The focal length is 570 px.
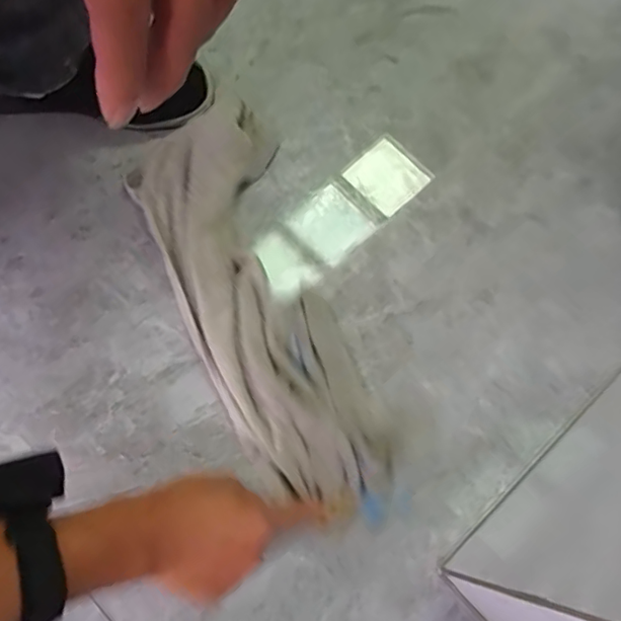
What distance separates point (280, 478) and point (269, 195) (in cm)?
27.9

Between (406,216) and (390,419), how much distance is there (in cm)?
21.0

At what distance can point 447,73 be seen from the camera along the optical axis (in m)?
0.665

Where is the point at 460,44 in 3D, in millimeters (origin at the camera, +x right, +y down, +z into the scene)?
(161, -292, 678)

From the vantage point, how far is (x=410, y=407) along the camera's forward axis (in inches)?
20.84

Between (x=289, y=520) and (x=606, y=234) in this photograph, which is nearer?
(x=289, y=520)

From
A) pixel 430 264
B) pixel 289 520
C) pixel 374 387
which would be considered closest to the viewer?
pixel 289 520

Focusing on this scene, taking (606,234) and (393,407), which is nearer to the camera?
(393,407)

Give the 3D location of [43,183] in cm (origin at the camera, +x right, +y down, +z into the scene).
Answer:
(-27.3, -12.9, 56.0)

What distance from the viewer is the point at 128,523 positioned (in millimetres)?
359

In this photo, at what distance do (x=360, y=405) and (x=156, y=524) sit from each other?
0.215m

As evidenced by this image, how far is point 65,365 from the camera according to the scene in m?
0.499

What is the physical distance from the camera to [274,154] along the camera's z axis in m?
0.596

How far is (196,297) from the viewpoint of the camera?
51.4 cm

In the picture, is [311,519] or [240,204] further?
[240,204]

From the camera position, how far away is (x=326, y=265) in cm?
56.9

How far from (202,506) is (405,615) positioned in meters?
0.213

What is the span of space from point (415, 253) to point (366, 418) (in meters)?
0.179

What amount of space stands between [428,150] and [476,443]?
30.7 centimetres

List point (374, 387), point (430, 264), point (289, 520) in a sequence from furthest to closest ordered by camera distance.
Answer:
point (430, 264) → point (374, 387) → point (289, 520)

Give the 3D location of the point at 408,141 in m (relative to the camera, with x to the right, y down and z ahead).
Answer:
(0.100, -0.177, 0.632)

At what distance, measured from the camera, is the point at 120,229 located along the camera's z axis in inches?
21.67

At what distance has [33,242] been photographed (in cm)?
53.7
